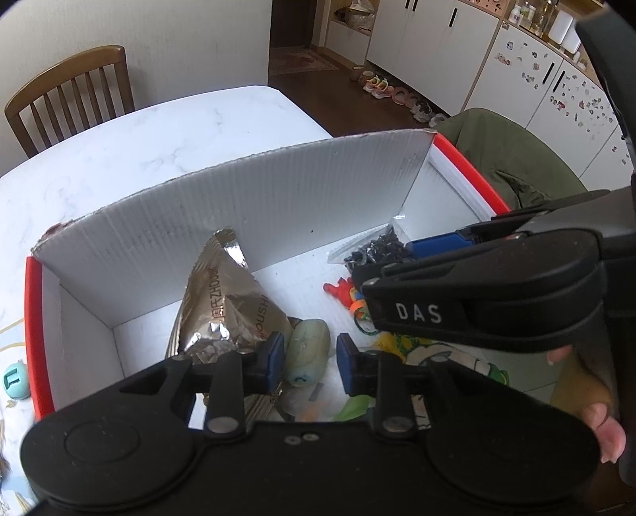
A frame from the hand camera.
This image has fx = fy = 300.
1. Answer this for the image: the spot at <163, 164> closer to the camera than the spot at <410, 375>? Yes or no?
no
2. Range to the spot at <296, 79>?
1911 millimetres
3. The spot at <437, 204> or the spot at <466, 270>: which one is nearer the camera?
the spot at <466, 270>
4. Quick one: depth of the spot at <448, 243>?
158 millimetres
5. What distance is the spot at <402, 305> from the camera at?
97 millimetres
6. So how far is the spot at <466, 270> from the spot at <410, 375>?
39 millimetres
